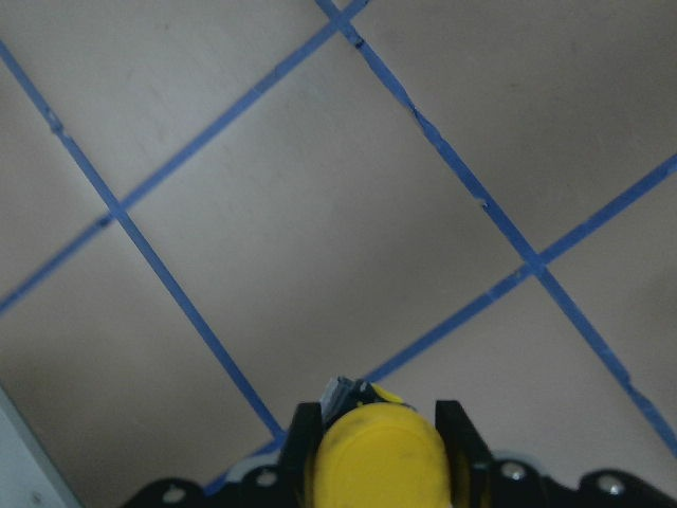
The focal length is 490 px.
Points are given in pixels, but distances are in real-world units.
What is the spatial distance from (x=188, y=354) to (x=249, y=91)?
0.223 m

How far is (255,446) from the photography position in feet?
1.339

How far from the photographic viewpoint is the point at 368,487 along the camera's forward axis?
0.425ft

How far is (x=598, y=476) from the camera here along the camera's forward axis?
0.355ft

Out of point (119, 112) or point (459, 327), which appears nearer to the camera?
point (459, 327)

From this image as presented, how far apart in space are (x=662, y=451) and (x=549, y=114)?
0.841 feet

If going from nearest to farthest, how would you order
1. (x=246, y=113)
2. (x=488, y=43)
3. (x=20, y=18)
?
1. (x=488, y=43)
2. (x=246, y=113)
3. (x=20, y=18)

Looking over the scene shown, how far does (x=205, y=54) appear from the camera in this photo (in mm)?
399

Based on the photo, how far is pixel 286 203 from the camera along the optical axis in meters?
0.394

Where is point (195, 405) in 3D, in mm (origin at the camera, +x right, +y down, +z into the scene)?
(-123, 127, 417)

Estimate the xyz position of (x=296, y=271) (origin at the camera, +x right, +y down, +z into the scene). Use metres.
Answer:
(-0.035, 0.013, 0.395)

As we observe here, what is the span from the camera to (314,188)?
0.389m

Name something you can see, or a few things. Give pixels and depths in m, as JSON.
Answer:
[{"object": "yellow button", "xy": [374, 463], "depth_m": 0.131}]

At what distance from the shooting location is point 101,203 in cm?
42.2

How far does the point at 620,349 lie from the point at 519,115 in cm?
18.4

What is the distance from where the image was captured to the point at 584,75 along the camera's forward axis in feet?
1.142

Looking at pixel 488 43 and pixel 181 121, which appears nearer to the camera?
pixel 488 43

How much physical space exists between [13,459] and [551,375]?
1.512 feet
